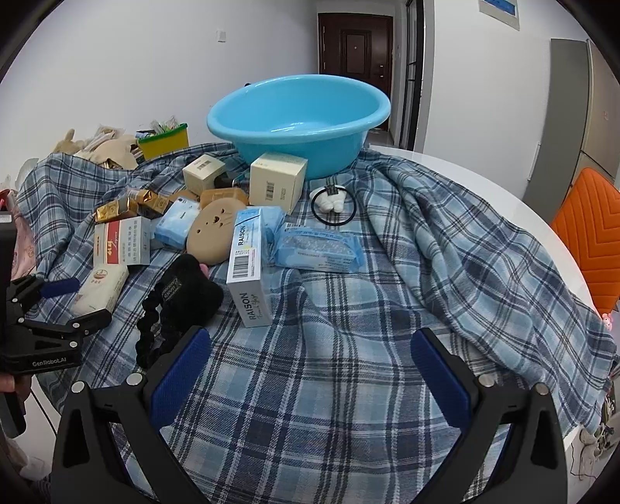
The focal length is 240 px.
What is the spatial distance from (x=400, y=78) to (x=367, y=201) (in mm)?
3329

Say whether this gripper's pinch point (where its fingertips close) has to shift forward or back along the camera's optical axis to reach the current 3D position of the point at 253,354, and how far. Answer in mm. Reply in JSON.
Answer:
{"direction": "forward", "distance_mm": 34}

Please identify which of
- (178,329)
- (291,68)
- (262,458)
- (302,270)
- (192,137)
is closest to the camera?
(262,458)

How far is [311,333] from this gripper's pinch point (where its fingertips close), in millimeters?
33

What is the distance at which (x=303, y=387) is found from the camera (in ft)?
0.478

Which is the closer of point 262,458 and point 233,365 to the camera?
point 262,458

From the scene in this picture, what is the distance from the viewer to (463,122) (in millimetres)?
1116

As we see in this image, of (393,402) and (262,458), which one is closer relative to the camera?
(262,458)

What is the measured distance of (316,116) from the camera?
1.497 feet

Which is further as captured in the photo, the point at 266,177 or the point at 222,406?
the point at 266,177

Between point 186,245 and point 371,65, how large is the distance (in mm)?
4170

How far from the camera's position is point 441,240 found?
0.732 feet

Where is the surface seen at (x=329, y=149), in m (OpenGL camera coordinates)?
(0.029, 0.151, -0.302)

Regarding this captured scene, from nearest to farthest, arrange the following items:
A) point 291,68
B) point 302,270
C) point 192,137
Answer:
point 302,270
point 192,137
point 291,68

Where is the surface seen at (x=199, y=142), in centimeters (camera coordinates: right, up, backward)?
(-58.5, 63.4, -107.3)

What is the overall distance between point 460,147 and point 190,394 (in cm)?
179.4

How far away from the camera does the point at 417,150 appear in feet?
4.976

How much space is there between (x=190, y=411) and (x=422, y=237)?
0.258 meters

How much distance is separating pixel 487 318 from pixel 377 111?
300 mm

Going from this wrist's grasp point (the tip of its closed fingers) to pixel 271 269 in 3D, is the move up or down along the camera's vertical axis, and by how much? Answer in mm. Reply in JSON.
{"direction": "up", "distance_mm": 28}

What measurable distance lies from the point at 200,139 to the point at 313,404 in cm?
133.0

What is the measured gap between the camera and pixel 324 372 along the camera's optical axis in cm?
14.3

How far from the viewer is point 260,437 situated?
0.390ft

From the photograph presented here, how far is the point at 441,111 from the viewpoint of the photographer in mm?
1127

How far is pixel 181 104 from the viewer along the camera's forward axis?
0.843 m

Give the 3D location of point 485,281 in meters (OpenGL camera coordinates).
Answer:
(0.182, -0.022, -0.194)

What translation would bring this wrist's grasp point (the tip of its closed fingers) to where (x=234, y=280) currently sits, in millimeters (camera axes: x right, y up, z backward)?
(-48, 24, -16)
